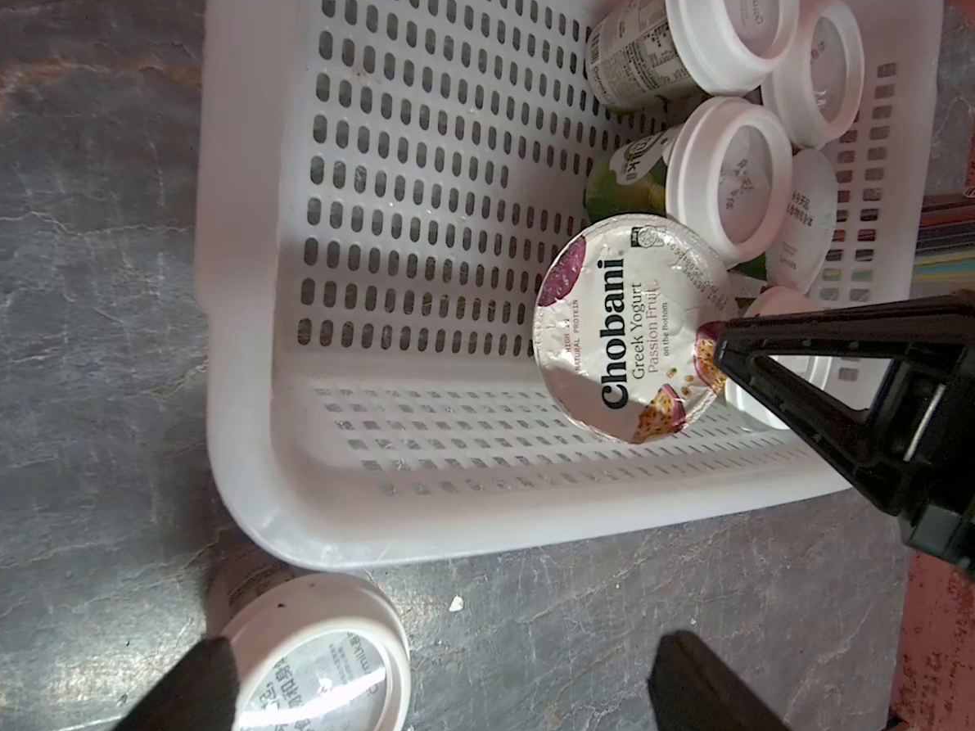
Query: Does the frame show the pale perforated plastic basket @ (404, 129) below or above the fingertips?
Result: In the frame, the pale perforated plastic basket @ (404, 129) is above the fingertips.
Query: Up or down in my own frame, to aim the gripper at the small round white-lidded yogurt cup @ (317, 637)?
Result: It's down.
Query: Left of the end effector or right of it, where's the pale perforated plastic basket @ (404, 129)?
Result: Pretty sure it's left.
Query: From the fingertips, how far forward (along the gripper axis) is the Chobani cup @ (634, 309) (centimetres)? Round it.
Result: 16 centimetres more.
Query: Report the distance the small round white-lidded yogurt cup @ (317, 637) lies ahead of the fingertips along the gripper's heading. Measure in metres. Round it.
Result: About 0.05 metres.
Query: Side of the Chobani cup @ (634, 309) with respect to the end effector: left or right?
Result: Right, no doubt.
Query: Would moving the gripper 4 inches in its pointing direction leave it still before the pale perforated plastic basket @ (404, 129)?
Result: yep
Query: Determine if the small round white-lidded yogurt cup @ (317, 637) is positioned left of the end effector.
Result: yep
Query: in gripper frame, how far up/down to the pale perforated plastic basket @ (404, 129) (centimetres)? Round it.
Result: The gripper should go 6 centimetres up.
